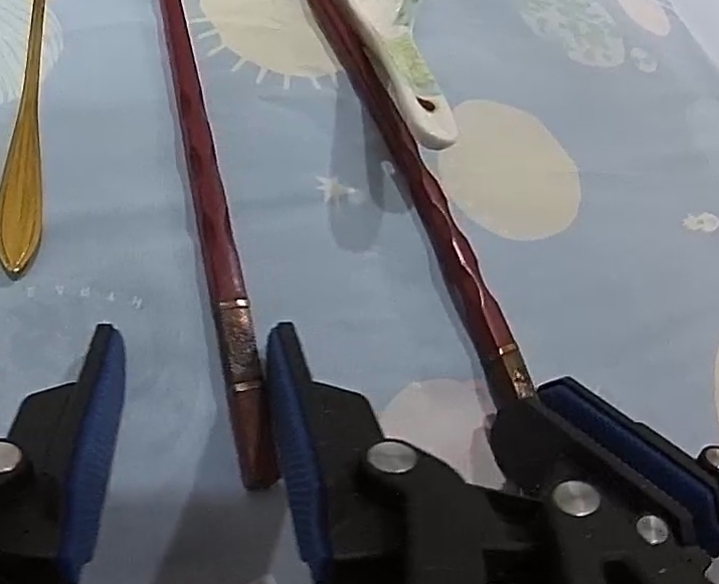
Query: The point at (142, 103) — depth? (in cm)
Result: 15.0 cm.
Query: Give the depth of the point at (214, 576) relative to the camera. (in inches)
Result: 4.5 in.
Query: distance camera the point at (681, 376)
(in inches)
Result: 6.8 in.
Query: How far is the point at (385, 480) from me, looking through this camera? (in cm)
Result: 8.2 cm.
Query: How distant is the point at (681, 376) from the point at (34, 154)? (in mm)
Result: 193 mm.
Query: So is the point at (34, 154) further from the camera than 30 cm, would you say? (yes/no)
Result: No.
